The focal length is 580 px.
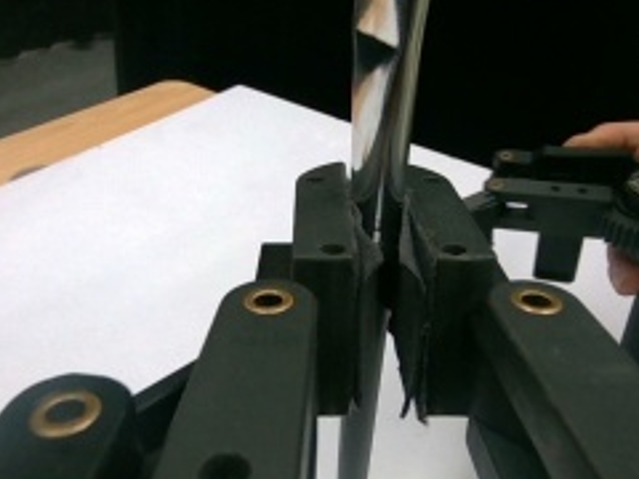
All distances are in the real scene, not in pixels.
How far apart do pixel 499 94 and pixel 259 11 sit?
0.541 m

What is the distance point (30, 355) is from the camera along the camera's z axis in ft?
1.005

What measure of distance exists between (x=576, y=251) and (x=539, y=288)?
0.191 metres

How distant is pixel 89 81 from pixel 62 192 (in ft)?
6.560

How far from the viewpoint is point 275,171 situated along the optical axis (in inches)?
19.54

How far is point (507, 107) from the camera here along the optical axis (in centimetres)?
90.4

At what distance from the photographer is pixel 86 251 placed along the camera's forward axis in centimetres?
38.1

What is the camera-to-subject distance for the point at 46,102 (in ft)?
6.661

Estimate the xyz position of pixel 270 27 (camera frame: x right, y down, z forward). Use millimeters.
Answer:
(-100, -431, 1174)

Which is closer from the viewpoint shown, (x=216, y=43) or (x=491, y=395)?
(x=491, y=395)

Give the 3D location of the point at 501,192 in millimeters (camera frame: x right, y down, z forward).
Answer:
(73, -19, 232)

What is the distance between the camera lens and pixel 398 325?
0.102m

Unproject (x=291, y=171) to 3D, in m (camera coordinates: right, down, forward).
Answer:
(-0.024, -0.059, 0.499)

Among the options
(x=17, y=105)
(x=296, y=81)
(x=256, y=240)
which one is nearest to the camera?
(x=256, y=240)

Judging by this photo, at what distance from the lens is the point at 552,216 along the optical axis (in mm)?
229

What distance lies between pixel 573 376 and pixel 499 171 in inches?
7.83

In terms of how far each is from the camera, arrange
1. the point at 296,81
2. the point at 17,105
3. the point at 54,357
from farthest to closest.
1. the point at 17,105
2. the point at 296,81
3. the point at 54,357

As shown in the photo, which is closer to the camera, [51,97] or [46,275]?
[46,275]

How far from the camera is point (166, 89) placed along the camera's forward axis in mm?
662

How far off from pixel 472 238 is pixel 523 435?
0.095 feet

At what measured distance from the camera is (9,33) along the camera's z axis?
2189 millimetres

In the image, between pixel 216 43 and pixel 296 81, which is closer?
pixel 296 81

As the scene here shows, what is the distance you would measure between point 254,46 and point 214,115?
0.706 m
